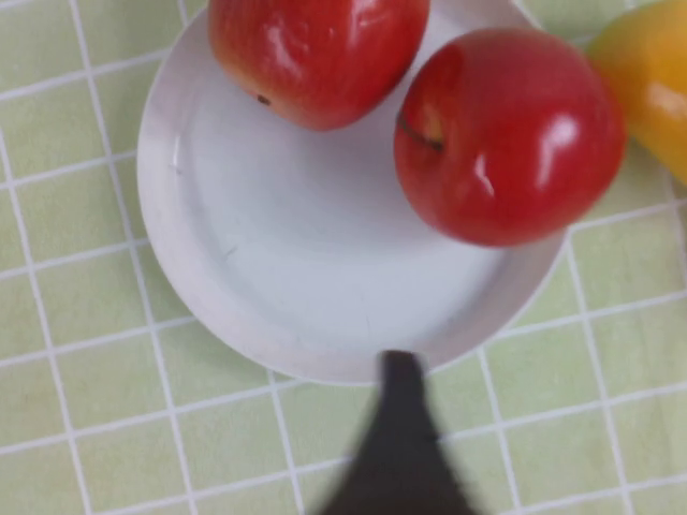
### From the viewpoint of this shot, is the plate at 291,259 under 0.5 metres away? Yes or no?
yes

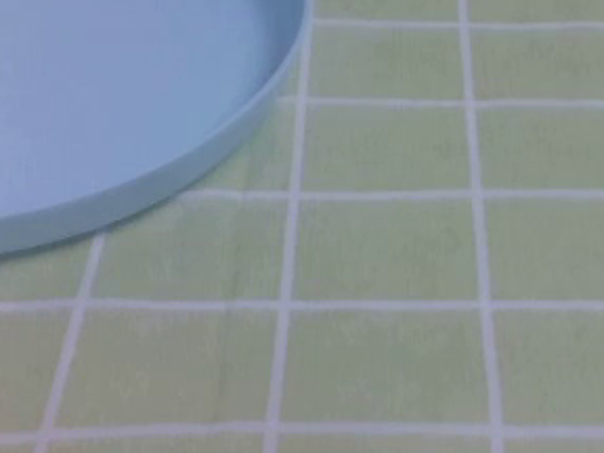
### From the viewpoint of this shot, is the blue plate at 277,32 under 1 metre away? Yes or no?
yes

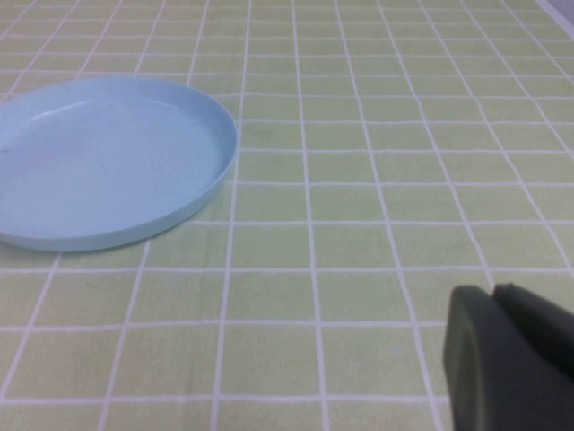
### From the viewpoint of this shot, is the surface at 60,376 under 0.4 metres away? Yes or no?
yes

